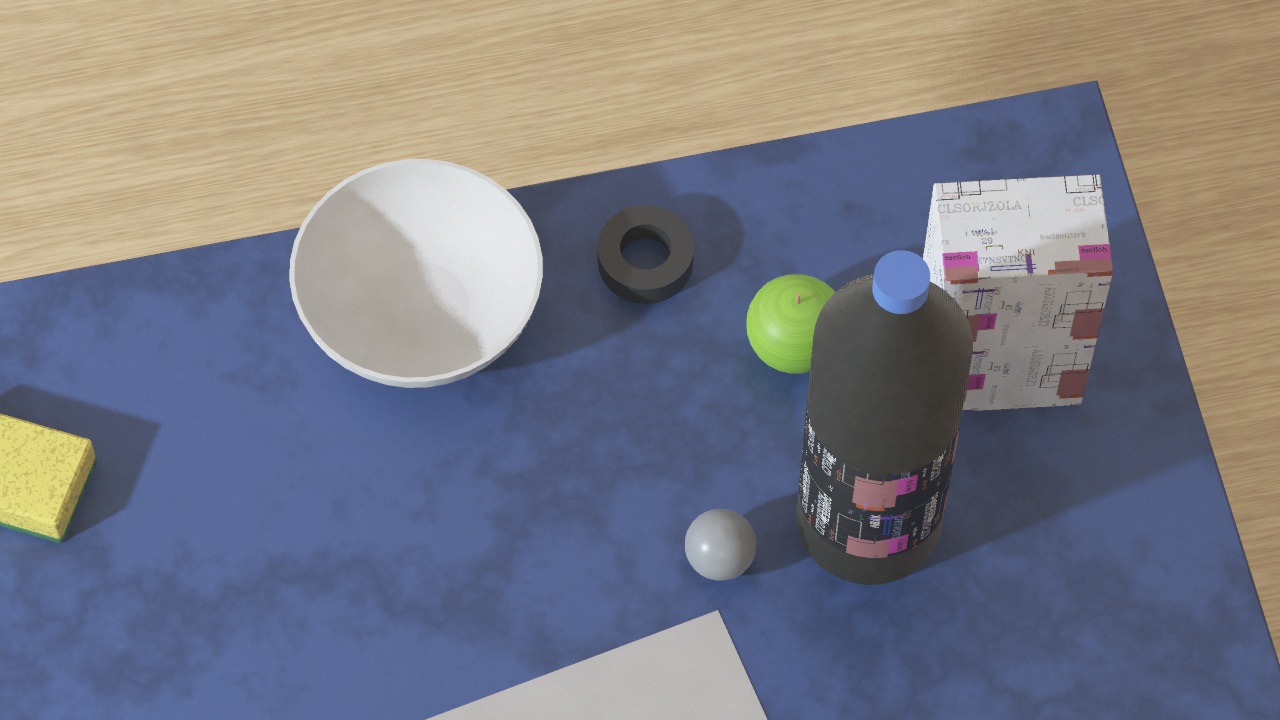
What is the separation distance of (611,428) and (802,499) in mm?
143

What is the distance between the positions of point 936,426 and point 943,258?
12.4 cm

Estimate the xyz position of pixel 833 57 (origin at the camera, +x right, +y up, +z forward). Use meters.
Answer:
(0.164, 0.256, 3.234)

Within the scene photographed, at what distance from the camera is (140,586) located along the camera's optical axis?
2.28 meters

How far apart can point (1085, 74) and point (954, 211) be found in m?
1.06

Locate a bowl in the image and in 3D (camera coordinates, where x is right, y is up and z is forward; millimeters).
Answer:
[416, 272], at (-139, 54, 2375)

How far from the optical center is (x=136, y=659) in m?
2.26

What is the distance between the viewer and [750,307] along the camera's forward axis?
7.635ft

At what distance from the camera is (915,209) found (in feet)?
7.88

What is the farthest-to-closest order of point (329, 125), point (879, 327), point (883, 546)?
point (329, 125), point (883, 546), point (879, 327)

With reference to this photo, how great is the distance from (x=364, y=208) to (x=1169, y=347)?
0.51m

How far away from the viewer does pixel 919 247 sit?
2.39 meters

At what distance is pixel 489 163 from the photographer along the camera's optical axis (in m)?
3.19

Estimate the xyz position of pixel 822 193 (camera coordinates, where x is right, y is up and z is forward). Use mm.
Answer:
(115, 105, 2406)

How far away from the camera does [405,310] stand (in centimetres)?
236.3

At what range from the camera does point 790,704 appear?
2250 millimetres

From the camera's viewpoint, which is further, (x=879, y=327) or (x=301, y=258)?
(x=301, y=258)

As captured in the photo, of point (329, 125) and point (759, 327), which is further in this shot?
point (329, 125)

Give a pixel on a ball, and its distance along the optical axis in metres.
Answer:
(720,544), 2.251 metres
